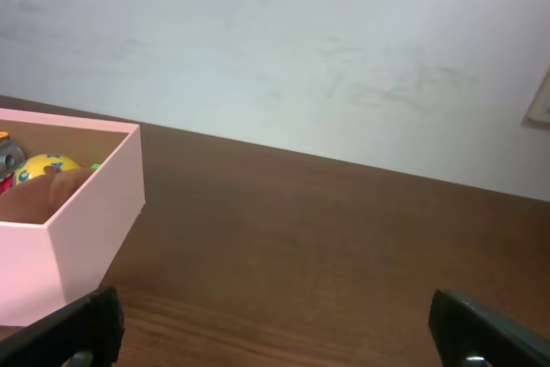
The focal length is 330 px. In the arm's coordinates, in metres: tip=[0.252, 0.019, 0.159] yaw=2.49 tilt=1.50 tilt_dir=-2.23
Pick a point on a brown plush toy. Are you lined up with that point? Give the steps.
Brown plush toy: pixel (29, 204)
Going straight down, the gripper lands: below the image
Error right in the image ≈ -0.198 m
Error up in the image ≈ 0.161 m
Image right, in the arm's axes = (cos(yaw), sin(yaw)) = (cos(2.49), sin(2.49)) = (-0.795, 0.606)
Image up, in the arm's axes = (-sin(yaw), cos(yaw)) = (-0.606, -0.795)
Move = error right · image right + error up · image up = -0.198 · (-0.795, 0.606) + 0.161 · (-0.606, -0.795) = (0.060, -0.248) m
Target = tip + move = (0.252, 0.019) + (0.060, -0.248) = (0.312, -0.229) m
Distance to move = √(0.060² + (-0.248)²) = 0.255 m
Lined up (within 0.02 m)? 0.255 ≥ 0.02, so no
